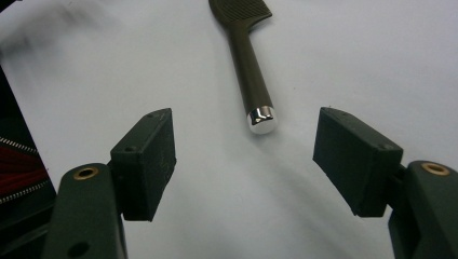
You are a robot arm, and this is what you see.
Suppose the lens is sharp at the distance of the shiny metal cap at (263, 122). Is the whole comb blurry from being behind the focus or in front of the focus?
behind the focus
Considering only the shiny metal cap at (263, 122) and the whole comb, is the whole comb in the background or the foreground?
the background
